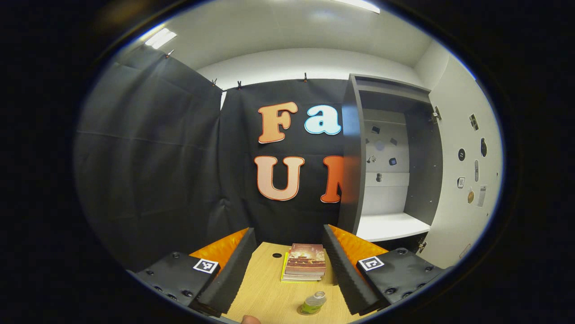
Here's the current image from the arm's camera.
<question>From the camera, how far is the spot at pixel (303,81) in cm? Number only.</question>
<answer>92.3</answer>
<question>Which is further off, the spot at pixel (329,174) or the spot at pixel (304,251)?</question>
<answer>spot at pixel (329,174)</answer>
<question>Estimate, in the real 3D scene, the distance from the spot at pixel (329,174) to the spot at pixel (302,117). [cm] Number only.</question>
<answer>45.3</answer>
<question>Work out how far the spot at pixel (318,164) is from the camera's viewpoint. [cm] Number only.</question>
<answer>84.0</answer>
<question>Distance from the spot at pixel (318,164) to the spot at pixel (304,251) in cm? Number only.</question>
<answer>55.7</answer>
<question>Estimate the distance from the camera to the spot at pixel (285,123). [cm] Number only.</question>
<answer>92.2</answer>
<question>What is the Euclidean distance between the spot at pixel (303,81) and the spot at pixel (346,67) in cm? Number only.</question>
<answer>55.3</answer>
